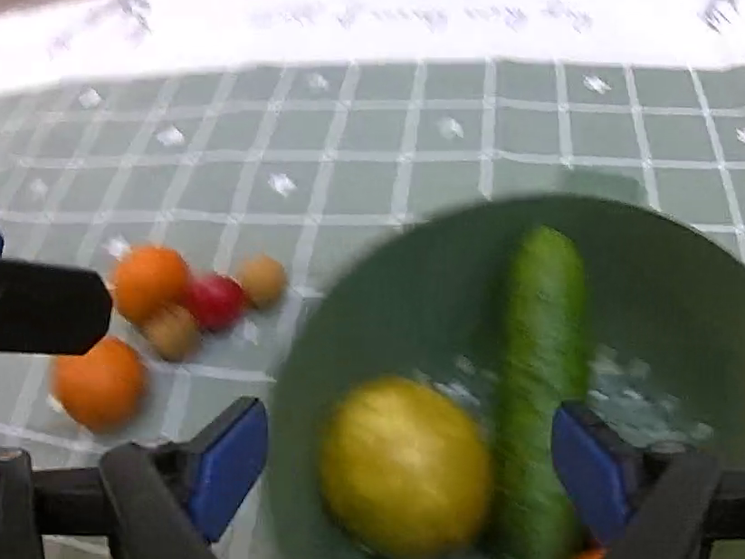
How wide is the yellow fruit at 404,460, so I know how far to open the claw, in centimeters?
6.6
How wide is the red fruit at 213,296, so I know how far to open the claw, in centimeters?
3.0
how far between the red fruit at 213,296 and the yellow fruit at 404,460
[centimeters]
14.8
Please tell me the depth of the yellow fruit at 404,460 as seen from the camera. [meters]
0.221
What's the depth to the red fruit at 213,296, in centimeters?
32.4
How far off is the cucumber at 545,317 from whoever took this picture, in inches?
9.9
